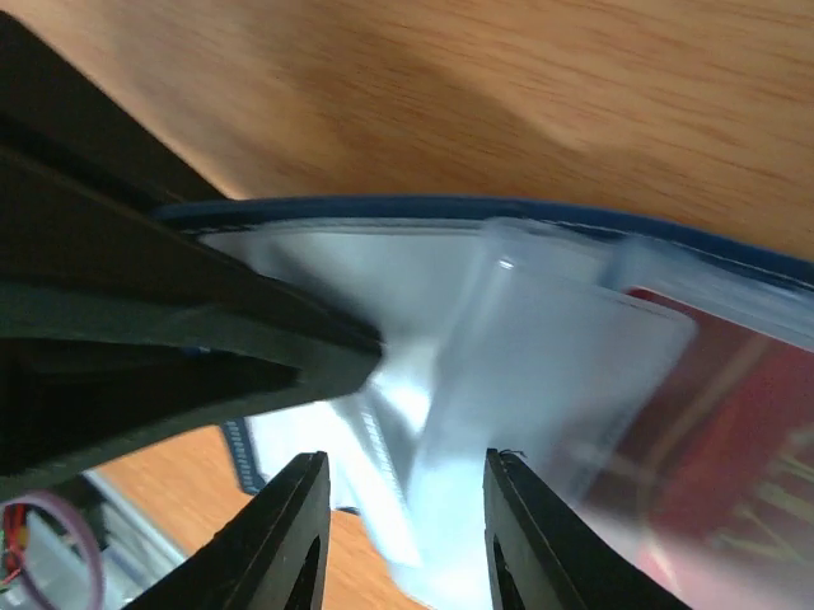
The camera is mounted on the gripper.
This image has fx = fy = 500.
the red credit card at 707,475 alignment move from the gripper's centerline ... 4.9 cm right / 1.1 cm up.
